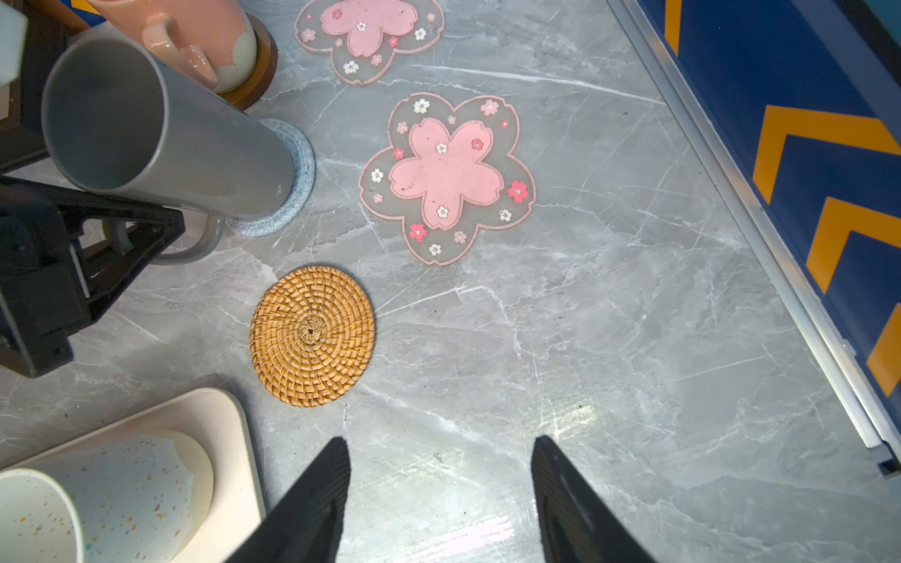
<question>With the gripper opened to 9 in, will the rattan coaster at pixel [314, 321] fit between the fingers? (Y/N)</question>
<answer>Y</answer>
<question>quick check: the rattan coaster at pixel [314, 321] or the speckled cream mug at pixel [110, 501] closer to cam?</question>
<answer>The speckled cream mug is nearer the lens.</answer>
